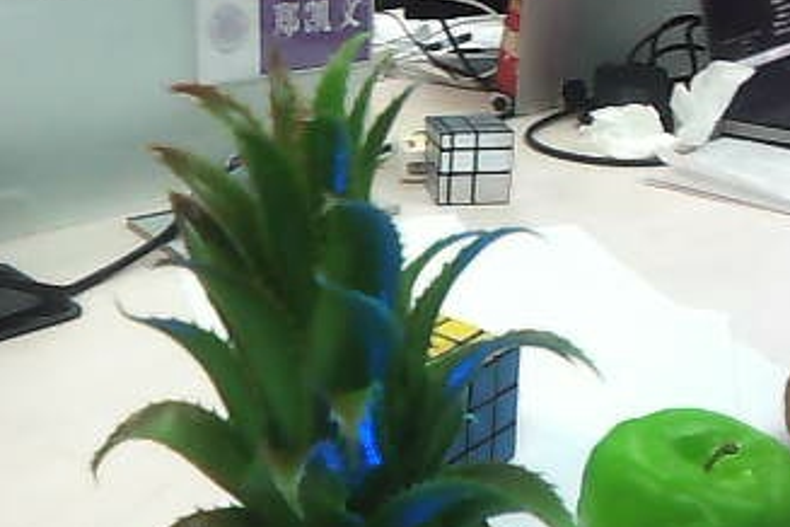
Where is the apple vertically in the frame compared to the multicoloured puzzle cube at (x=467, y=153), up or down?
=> Down.
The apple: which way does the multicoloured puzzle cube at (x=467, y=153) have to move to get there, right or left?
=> Right.
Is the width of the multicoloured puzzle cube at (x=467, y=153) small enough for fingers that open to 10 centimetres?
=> Yes.
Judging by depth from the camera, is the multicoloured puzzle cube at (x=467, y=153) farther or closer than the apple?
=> Farther.
